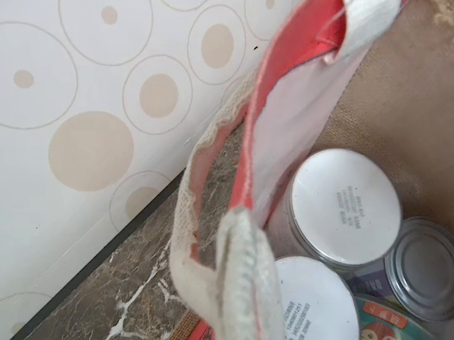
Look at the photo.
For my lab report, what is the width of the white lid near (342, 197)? Edge to edge, the white lid near (342, 197) spans 7.8 centimetres.
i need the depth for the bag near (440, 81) The range from the camera to the bag near (440, 81) is 17.7 centimetres.
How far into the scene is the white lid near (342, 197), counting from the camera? Along the camera's viewing axis, the white lid near (342, 197) is 24.7 centimetres out.
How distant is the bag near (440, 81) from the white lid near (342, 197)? The actual distance between the white lid near (342, 197) and the bag near (440, 81) is close to 9.8 centimetres.
